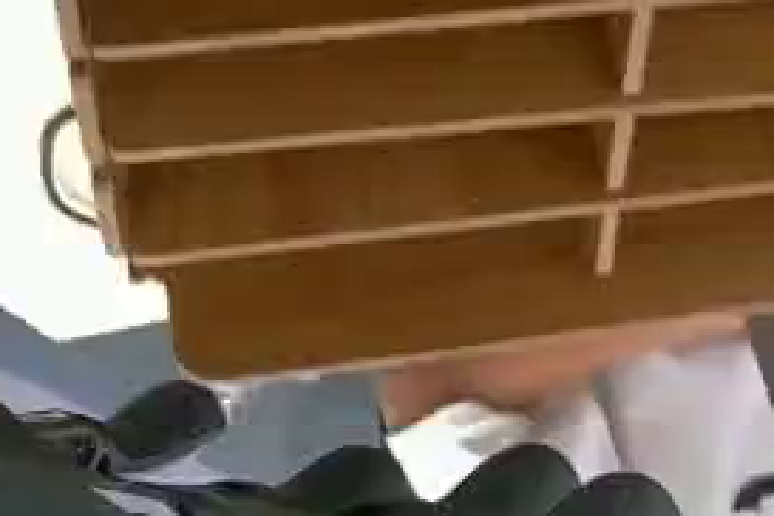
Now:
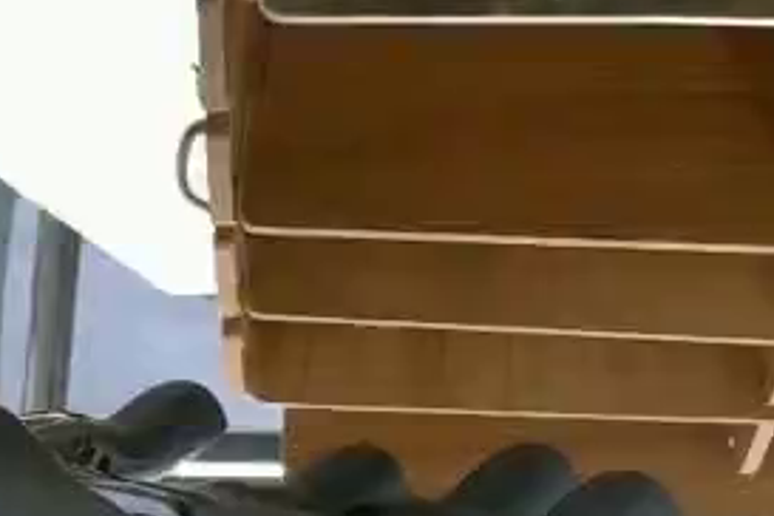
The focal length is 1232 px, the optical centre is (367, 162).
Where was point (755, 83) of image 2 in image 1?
out of view
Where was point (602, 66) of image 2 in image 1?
out of view
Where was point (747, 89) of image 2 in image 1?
out of view
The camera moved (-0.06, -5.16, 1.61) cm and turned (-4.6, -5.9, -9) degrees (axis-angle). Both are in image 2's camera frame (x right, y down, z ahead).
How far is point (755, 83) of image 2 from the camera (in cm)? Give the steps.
In image 1: out of view, so can't triangulate
Depth by eye ≈ 21.0 cm
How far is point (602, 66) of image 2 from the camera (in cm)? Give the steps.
In image 1: out of view, so can't triangulate
Depth by eye ≈ 21.0 cm
